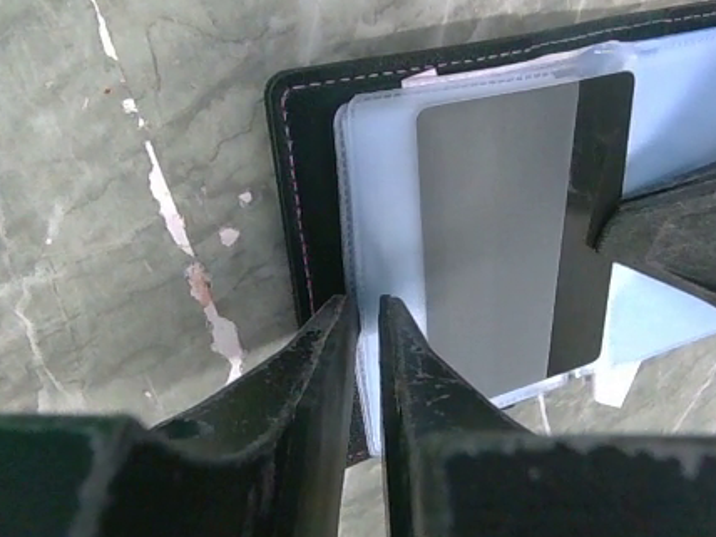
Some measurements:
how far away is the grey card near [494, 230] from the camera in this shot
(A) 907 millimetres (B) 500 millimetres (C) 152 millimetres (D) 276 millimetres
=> C
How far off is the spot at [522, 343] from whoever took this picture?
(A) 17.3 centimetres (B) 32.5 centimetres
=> A
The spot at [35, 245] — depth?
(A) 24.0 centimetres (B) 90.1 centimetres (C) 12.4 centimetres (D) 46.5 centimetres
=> C
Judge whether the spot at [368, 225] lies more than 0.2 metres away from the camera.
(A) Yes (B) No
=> B
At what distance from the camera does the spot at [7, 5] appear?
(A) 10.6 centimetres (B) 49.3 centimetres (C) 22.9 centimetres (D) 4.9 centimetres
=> A
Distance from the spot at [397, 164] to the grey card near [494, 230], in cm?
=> 3.2 centimetres
